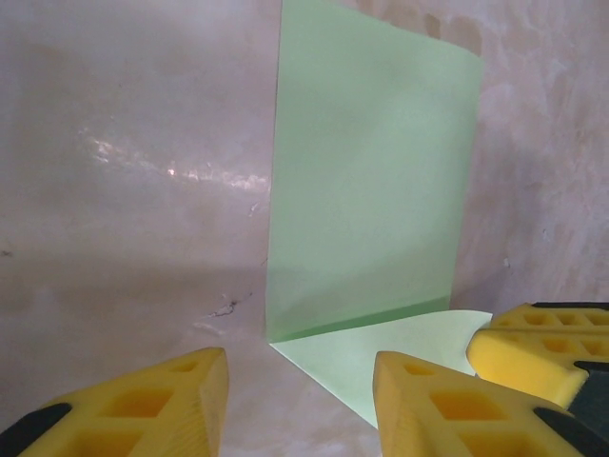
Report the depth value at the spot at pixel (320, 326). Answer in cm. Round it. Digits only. 13
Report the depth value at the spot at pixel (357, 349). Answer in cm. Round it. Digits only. 15
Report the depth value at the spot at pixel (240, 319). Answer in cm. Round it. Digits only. 11
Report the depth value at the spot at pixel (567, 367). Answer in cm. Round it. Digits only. 13
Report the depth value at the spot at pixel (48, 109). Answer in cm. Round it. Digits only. 7
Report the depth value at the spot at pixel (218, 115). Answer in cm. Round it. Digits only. 9
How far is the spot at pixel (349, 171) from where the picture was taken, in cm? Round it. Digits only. 12
